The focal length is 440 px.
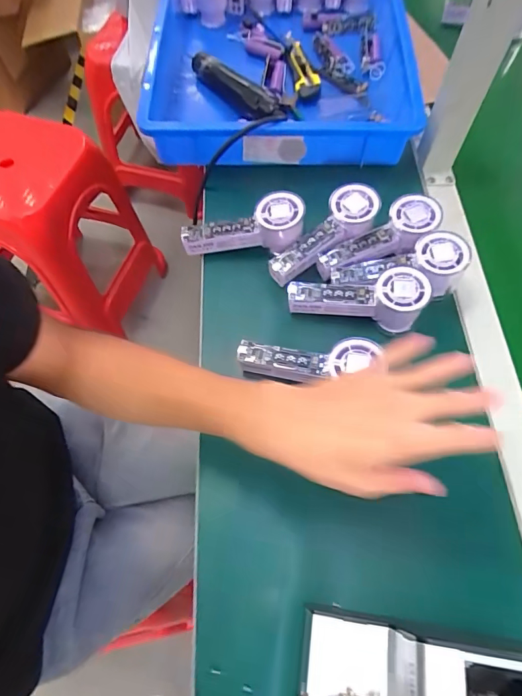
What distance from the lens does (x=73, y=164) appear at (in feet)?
3.752

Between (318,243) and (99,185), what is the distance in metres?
0.893

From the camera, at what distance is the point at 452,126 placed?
582mm

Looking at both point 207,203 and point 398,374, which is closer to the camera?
point 398,374

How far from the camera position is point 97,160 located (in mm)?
1124

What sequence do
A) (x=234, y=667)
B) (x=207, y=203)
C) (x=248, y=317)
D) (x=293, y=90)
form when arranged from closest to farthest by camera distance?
(x=234, y=667) → (x=248, y=317) → (x=207, y=203) → (x=293, y=90)

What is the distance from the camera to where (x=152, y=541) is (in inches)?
20.90

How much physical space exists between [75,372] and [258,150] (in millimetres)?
396

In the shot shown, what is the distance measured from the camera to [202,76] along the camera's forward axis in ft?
2.383

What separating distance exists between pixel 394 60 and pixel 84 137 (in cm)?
77.6

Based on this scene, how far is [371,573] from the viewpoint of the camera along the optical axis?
0.386 m

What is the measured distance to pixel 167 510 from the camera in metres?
0.562

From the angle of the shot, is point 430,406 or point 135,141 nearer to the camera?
point 430,406

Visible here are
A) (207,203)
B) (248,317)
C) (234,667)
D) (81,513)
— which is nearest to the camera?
(234,667)

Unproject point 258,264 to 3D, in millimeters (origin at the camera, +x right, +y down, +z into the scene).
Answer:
(-4, -104, 547)

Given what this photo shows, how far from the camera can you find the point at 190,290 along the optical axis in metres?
2.002

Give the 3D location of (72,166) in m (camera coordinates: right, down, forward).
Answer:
(-0.496, -0.477, 1.154)

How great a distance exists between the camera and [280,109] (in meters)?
0.607

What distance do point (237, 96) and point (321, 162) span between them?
0.179 metres

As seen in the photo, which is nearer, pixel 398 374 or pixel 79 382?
pixel 398 374

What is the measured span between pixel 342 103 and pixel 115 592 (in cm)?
72.6

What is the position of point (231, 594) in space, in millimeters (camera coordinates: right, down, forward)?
(-26, 217, 386)

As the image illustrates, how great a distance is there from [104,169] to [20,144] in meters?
0.252
